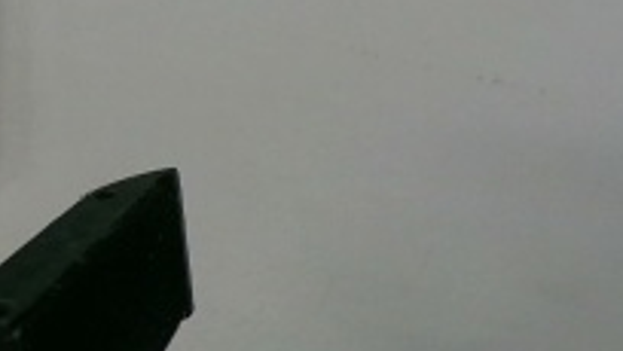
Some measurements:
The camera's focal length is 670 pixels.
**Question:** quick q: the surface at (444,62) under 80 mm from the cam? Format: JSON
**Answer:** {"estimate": false}

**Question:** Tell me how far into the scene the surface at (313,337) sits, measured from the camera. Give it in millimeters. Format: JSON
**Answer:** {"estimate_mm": 154}

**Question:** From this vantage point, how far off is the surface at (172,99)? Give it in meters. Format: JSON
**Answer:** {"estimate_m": 0.226}

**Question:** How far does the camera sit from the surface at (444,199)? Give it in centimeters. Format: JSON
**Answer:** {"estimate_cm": 16.9}

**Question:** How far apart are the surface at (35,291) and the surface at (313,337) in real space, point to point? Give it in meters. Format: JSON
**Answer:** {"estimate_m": 0.093}

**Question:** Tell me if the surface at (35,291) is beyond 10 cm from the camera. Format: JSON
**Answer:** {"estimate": false}

